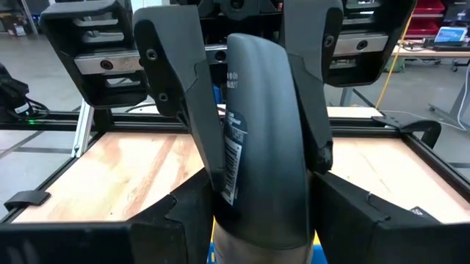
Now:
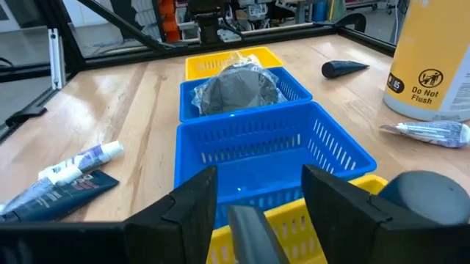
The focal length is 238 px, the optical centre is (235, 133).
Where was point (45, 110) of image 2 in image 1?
[48, 196]
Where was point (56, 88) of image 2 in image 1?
[75, 156]
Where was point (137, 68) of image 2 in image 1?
[164, 141]
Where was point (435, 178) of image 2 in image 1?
out of view
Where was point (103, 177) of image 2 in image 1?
out of view
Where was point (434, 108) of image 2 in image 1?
out of view
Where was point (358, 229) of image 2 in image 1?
on the gripper
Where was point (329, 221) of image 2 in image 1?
on the gripper
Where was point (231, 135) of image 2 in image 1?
out of view
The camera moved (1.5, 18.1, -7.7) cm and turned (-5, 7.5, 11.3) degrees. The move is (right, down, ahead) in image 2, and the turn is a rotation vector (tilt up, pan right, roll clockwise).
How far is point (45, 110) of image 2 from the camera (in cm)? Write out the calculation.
Match in image 1: (48, 196)
Lens distortion: small
Corrected for the turn = (48, 196) rotated by (5, -7.5, -11.3) degrees = (14, 222)
Disparity in y = 222 - 110 = 112 px
Pixels from centre = 222 - 133 = 89 px
Depth = (focal length * move down - pixels from centre * move ahead) / disparity = (238 * 18.1 - 89 * (-7.7)) / 112 = (4307.8 - (-685.3)) / 112 = 4993.1 / 112 = 44.6 cm
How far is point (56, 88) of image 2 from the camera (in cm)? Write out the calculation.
Match in image 1: (75, 156)
Lens distortion: small
Corrected for the turn = (75, 156) rotated by (5, -7.5, -11.3) degrees = (34, 174)
Disparity in y = 174 - 88 = 86 px
Pixels from centre = 174 - 133 = 41 px
Depth = (focal length * move down - pixels from centre * move ahead) / disparity = (238 * 18.1 - 41 * (-7.7)) / 86 = (4307.8 - (-315.7)) / 86 = 4623.5 / 86 = 53.8 cm
